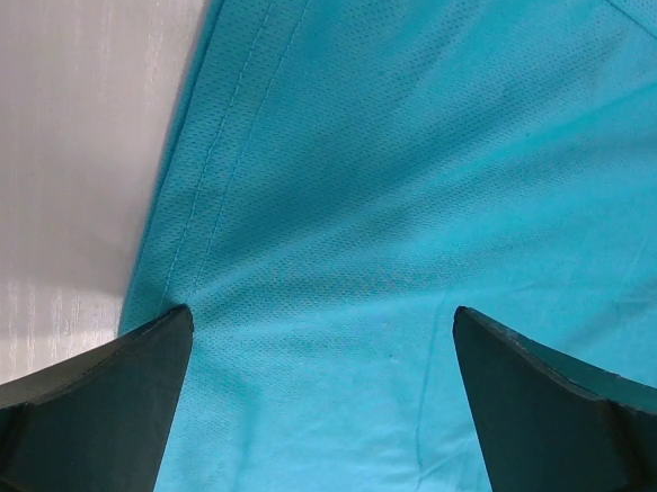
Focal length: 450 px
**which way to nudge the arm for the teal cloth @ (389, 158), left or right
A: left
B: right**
B

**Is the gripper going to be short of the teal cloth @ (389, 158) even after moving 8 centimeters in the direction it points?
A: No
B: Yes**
A

